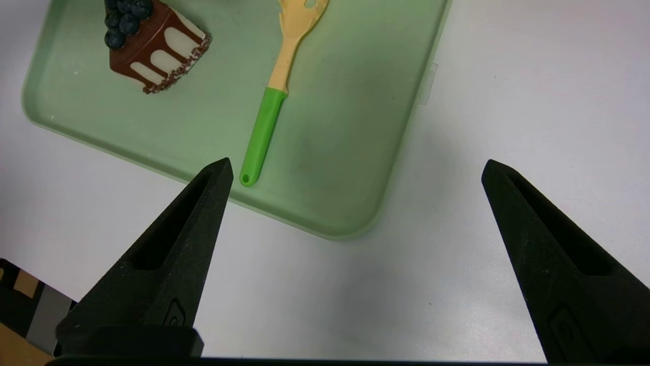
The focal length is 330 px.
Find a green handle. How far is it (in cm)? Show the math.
Location: (274, 97)
Edges: (243, 185), (277, 90)
Span in pixels = √((277 − 243)² + (185 − 90)²) = 101 px
True span ≈ 7.7 cm
Depth = focal length × true span / span in pixels = 330 × 7.7 / 101 = 25.2 cm
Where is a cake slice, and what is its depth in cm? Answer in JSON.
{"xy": [156, 43], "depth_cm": 25.2}
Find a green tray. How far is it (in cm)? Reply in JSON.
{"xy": [172, 130], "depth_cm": 28.7}
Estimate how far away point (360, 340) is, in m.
0.228
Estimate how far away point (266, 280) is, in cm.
25.2
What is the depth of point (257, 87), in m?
0.267
